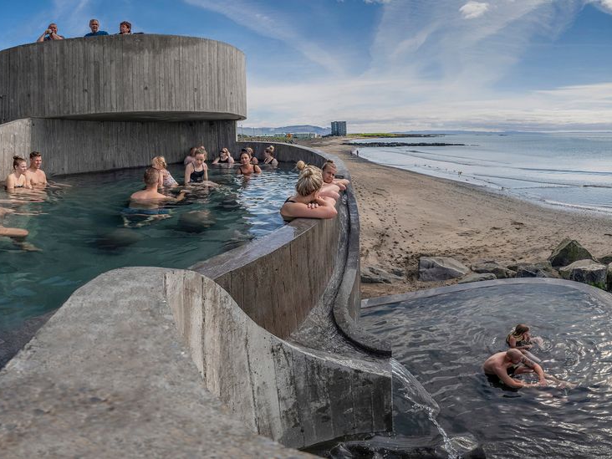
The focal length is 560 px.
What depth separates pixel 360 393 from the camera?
397cm

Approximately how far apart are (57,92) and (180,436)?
12959 millimetres

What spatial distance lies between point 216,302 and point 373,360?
1987mm

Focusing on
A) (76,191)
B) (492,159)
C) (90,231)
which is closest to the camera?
(90,231)

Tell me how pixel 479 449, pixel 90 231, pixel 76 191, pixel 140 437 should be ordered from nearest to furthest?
pixel 140 437
pixel 479 449
pixel 90 231
pixel 76 191

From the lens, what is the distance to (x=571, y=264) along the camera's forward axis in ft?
37.9

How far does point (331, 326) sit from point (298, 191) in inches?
75.7

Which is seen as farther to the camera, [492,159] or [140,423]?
[492,159]

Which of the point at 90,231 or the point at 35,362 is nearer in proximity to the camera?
the point at 35,362

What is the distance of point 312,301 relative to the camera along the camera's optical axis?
5199 mm

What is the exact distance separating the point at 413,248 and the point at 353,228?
22.8 ft

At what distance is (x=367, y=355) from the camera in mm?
4393

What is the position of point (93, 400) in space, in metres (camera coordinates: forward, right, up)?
(1.38, -0.53, -0.42)

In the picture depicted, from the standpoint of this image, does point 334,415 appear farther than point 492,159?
No

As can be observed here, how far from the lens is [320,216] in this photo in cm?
567

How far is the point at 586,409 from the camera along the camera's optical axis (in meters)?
5.72

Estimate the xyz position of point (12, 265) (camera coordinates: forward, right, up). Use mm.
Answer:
(5321, -2816, -345)

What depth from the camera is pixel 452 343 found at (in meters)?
7.23

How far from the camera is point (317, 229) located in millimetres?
5325

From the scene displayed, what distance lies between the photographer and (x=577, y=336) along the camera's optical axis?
7.46 meters

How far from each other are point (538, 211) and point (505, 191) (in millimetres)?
6840

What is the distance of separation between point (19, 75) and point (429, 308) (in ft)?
34.6

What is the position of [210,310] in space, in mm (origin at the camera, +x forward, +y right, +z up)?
(2614, -447, -378)
